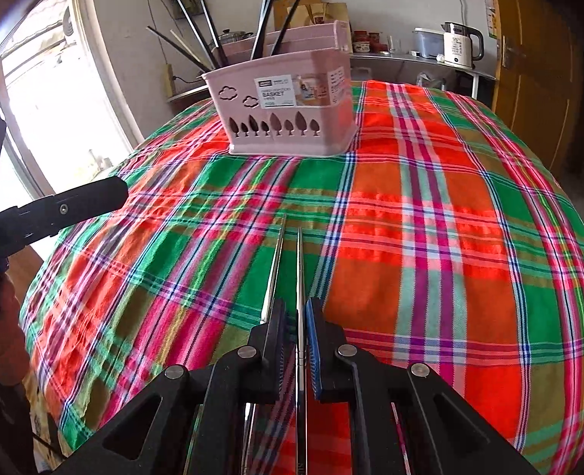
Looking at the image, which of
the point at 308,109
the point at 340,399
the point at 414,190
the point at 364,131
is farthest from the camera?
the point at 364,131

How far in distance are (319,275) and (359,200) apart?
72mm

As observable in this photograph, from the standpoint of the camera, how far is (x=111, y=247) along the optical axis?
7.95 inches

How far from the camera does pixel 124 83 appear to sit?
0.844 metres

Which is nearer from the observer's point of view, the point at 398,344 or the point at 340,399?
the point at 340,399

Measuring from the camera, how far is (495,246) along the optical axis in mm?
122

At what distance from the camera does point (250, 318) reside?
0.129m

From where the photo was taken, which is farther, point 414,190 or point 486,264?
point 414,190

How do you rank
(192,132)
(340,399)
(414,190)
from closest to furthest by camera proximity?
(340,399) < (414,190) < (192,132)

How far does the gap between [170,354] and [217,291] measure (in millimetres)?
53

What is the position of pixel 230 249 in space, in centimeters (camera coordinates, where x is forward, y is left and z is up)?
(16.6, 4.5, -0.9)

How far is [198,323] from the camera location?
13.1cm

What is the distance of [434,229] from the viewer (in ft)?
0.469

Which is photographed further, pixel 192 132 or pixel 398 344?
pixel 192 132

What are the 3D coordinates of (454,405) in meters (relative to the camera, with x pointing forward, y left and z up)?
(0.044, -0.049, -0.050)

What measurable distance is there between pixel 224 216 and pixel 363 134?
18.1 cm

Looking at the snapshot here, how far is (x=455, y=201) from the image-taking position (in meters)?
0.155

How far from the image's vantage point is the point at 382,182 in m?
0.184

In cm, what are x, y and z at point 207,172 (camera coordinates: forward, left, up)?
(24.4, 9.4, 7.3)

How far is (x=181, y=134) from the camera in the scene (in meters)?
0.384

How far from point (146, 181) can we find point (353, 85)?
440 mm

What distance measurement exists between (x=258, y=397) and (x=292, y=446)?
0.049 metres

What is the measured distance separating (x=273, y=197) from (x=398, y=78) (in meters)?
1.513
